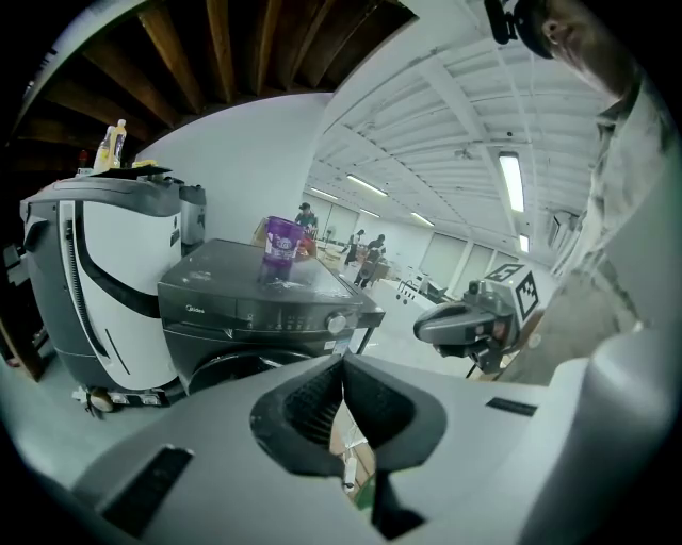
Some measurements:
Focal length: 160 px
Please tell me whether the silver dial at pixel (338, 324) or point (362, 174) is farther from the camera.
(a) point (362, 174)
(b) the silver dial at pixel (338, 324)
Answer: (a)
delta depth point (352, 229) vs point (297, 129)?
(a) 5.01 m
(b) 8.95 m
Answer: (a)
I'd like the distance from the camera to point (423, 280).
(a) 2.50 m
(b) 5.01 m
Answer: (b)
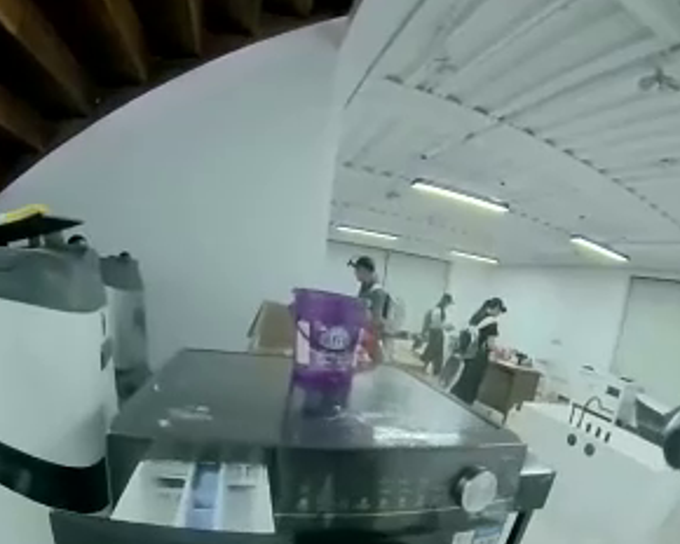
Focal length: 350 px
Please tell me whether point (517, 460) or the drawer at pixel (188, 491) is farther from the camera.
(a) point (517, 460)
(b) the drawer at pixel (188, 491)
Answer: (a)
delta depth point (535, 202) vs point (104, 390)?
(a) 10.63 m
(b) 5.31 m
(c) 7.51 m
(d) 3.75 m
Answer: (d)
I'd like the distance from the camera to point (120, 125).
(a) 0.87 m
(b) 1.66 m
Answer: (b)
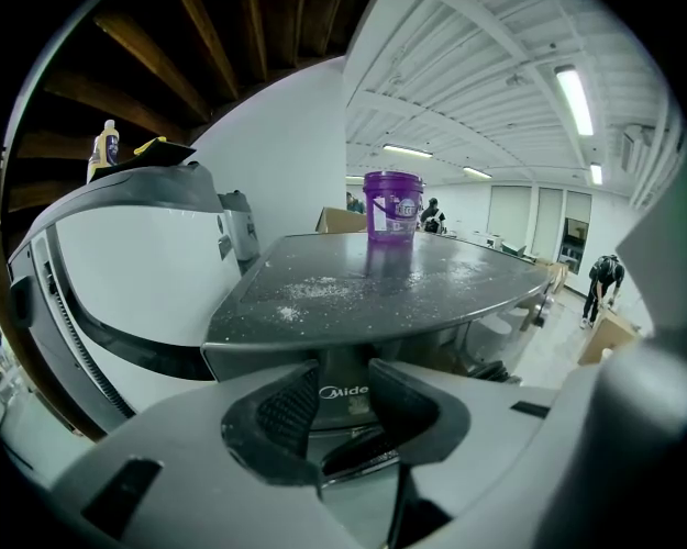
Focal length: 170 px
Please tell me whether the detergent drawer at pixel (344, 391) or the purple bucket at pixel (394, 206) is farther from the camera.
(a) the purple bucket
(b) the detergent drawer
Answer: (a)
delta depth point (325, 174) vs the dark Midea washing machine at pixel (377, 292)?
(a) 1.21 m
(b) 0.67 m
Answer: (a)
I'd like the distance from the camera to point (420, 379).
(a) 0.13 m
(b) 0.07 m
(c) 0.22 m
Answer: (b)
